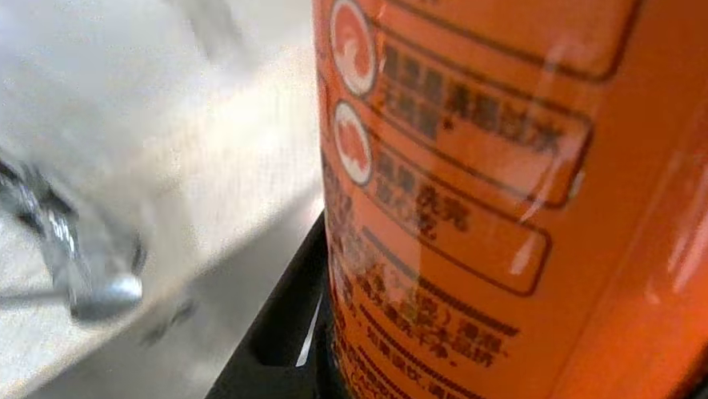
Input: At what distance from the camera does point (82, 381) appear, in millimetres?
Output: 422 mm
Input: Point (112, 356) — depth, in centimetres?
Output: 42.3 cm
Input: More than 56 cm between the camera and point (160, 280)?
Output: no
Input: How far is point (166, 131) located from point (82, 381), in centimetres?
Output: 21.1 cm
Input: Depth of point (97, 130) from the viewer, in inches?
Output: 16.9 in
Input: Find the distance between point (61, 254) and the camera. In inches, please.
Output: 14.5 in
